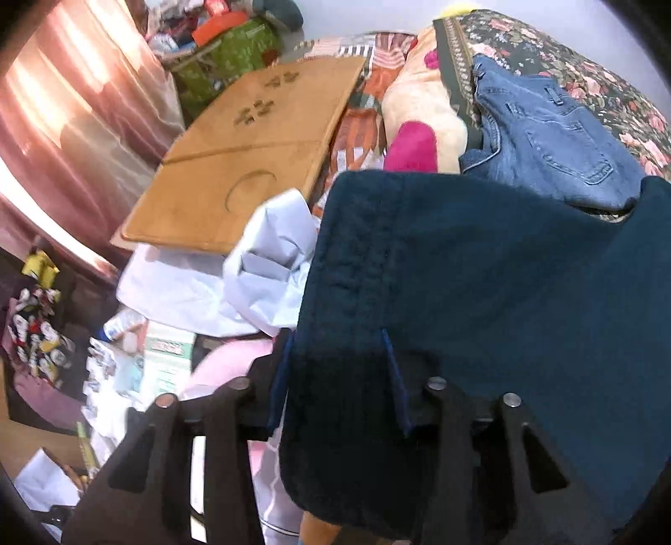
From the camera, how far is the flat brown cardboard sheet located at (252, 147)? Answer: Roughly 12.5 inches from the viewpoint.
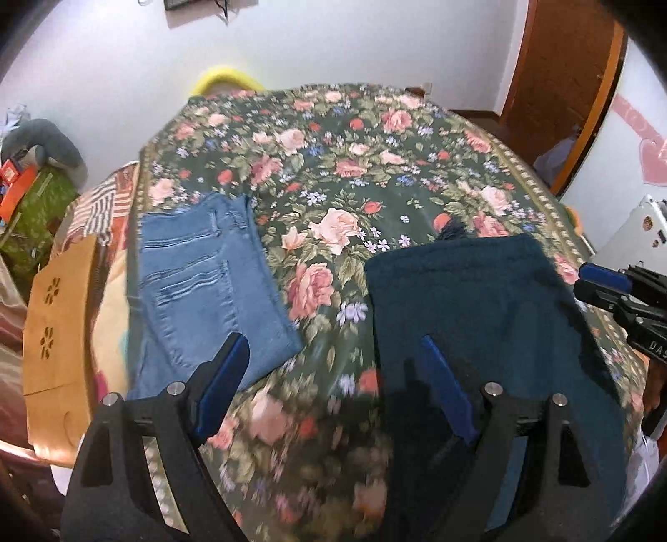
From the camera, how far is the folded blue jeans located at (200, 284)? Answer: Roughly 11.4 inches from the viewpoint.
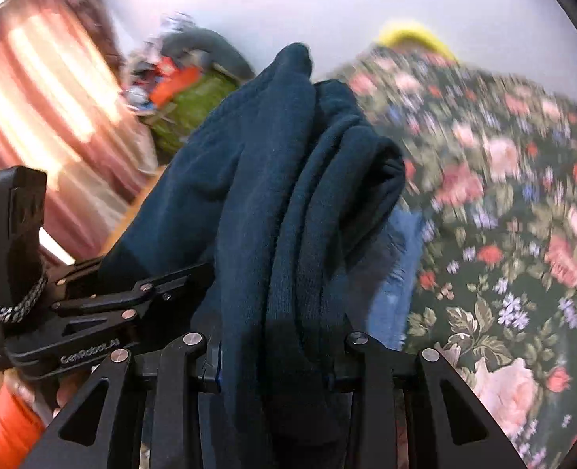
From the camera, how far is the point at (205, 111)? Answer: Roughly 42.9 inches from the viewpoint.
